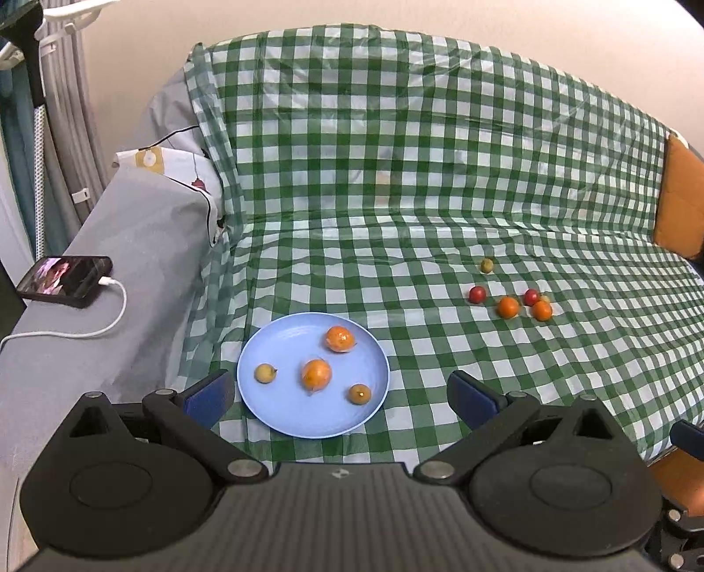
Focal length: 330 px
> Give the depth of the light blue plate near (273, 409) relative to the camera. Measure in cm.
38.8
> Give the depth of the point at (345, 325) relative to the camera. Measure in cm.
48.7
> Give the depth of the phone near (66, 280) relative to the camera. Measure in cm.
29.2
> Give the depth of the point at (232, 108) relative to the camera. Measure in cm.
57.9
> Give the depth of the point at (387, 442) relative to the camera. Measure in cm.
36.6
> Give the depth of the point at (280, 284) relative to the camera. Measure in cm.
54.4
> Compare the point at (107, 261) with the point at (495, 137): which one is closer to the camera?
point at (107, 261)
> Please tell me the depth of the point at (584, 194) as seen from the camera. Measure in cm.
72.0
